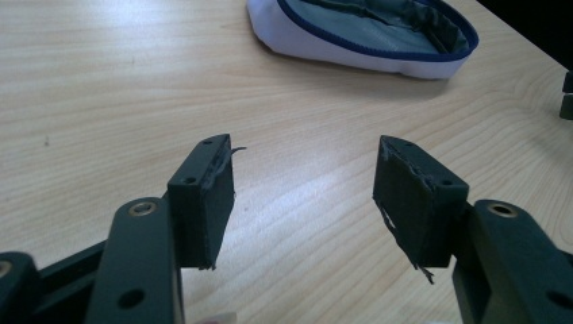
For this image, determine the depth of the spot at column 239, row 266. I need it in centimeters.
Roughly 14.7 cm.
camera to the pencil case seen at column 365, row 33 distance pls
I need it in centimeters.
It's roughly 30.4 cm from the lens.
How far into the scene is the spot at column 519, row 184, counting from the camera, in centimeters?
Looks like 24.8 cm.
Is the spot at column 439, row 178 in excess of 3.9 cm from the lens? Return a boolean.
true
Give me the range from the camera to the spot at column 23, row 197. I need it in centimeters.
Close to 13.6 cm.
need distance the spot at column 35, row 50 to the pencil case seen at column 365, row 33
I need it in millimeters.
Just about 276 mm.
